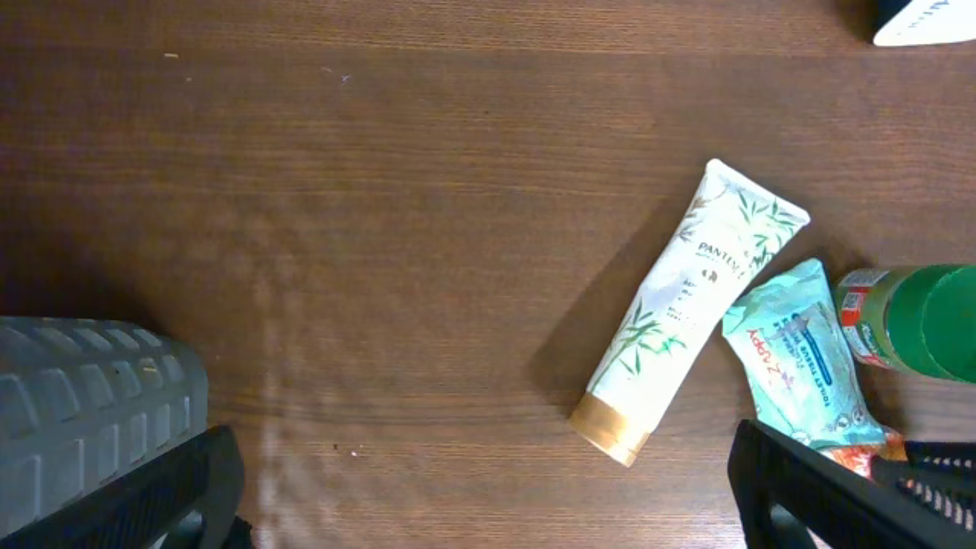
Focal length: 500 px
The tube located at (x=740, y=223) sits 29.8 cm from the gripper's fingertips.
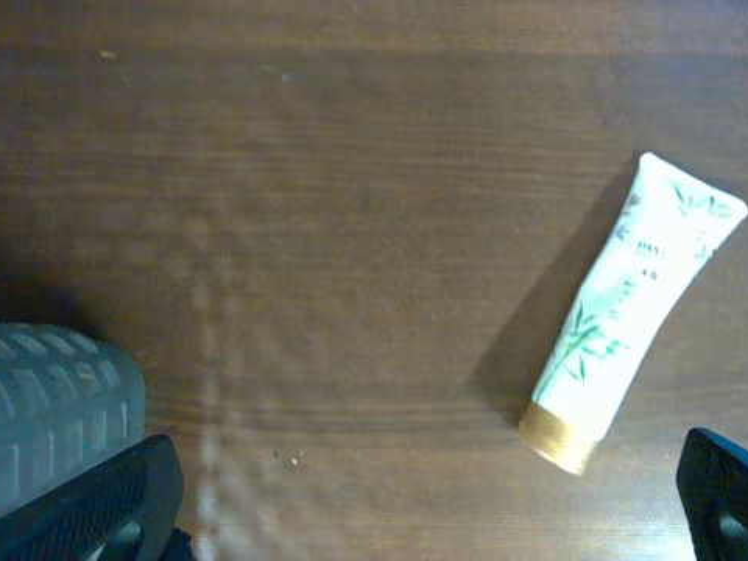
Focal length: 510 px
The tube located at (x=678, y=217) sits 29.8 cm from the gripper's fingertips.
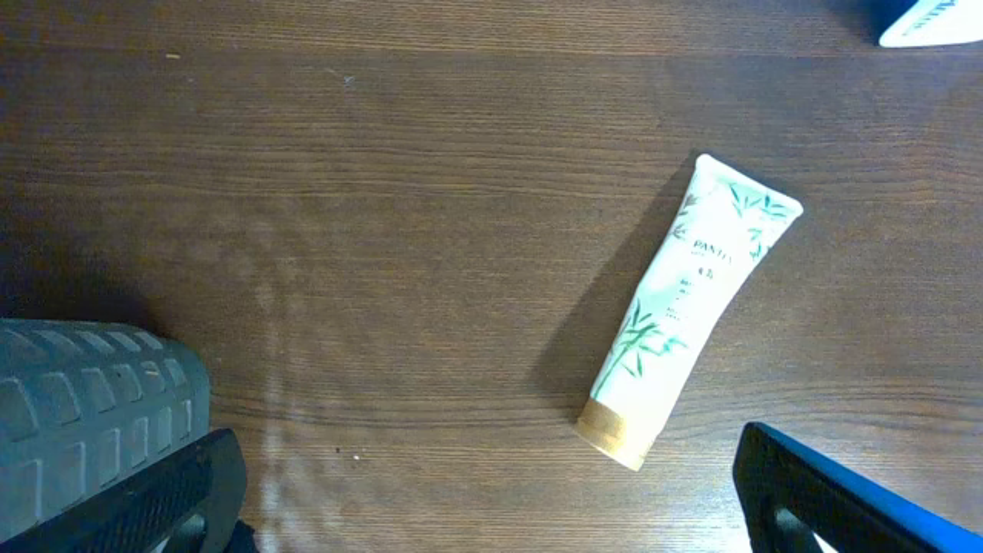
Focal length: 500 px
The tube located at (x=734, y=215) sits 29.9 cm from the gripper's fingertips.
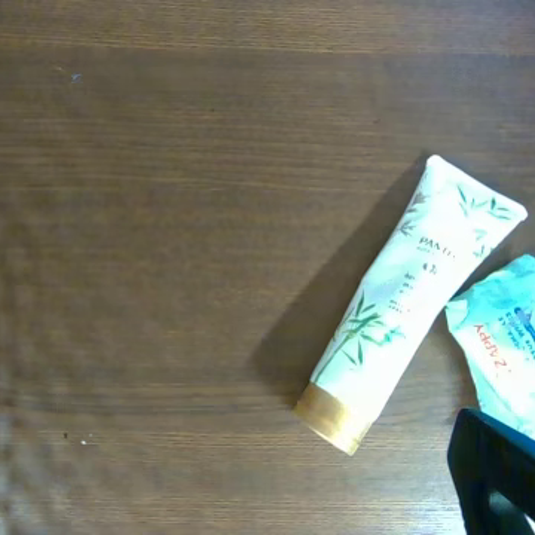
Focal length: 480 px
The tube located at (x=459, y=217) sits 29.9 cm from the gripper's fingertips.
